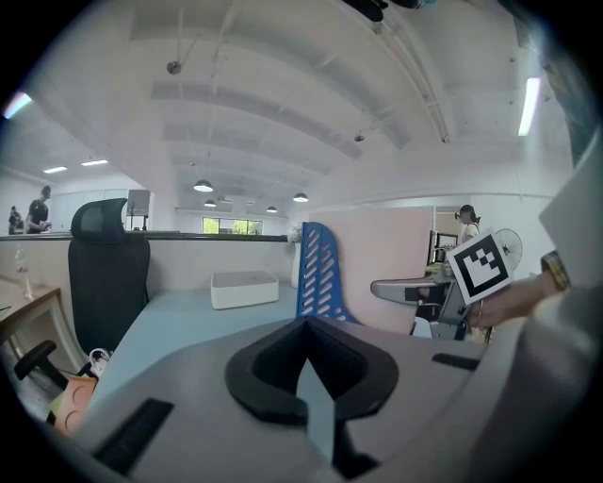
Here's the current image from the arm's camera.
how much further is pixel (x=192, y=132) than pixel (x=316, y=339) from the cam

Estimated 2.278 m.

Give the range difference of pixel (x=262, y=253) relative to pixel (x=422, y=227).

About 0.540 m.

Pixel (x=269, y=131) is how far from the camera?

The camera is 2.836 m from pixel (x=269, y=131).

farther from camera: pixel (x=207, y=281) or pixel (x=331, y=307)?

Pixel (x=207, y=281) sits farther back.

